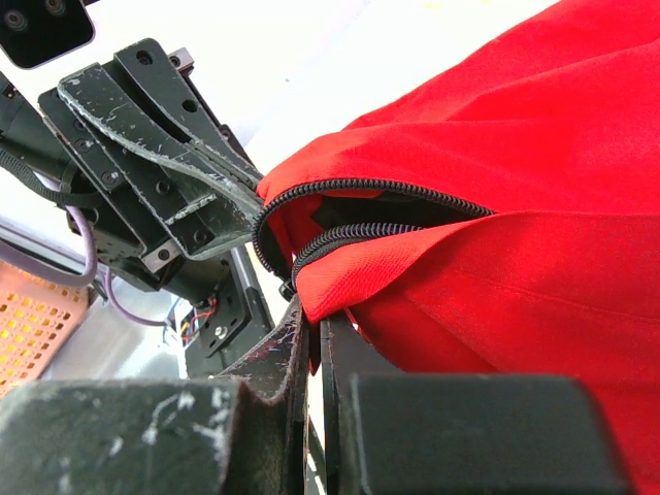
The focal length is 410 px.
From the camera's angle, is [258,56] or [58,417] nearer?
[58,417]

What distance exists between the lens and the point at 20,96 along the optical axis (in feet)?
0.802

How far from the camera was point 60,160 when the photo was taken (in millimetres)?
258

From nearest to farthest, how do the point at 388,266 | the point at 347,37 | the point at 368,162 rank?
the point at 388,266
the point at 368,162
the point at 347,37

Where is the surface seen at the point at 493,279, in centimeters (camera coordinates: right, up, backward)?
(6.1, -1.1, -15.0)

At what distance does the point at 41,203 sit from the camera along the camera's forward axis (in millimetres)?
658

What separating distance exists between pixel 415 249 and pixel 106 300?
0.767 metres

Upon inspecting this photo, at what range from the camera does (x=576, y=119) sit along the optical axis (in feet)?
0.718

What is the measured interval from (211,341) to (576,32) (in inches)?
17.22

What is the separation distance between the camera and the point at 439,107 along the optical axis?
36.1cm

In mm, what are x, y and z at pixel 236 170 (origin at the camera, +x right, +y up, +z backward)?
(-39, 34, -169)

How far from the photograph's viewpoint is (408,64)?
1.559ft

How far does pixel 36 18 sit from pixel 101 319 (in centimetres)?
64.5

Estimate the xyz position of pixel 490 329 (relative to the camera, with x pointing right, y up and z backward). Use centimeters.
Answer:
(6.1, -3.0, -15.2)

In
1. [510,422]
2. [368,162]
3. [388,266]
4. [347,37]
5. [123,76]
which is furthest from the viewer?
[347,37]

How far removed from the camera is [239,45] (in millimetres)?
647

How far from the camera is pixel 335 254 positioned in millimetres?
128

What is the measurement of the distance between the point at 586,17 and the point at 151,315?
603 mm

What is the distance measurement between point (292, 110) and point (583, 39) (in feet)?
1.372

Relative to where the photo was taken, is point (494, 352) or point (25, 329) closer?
point (494, 352)

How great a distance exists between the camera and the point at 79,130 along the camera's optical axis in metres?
0.192

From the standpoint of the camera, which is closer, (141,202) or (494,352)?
(494,352)

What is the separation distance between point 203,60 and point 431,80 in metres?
0.416
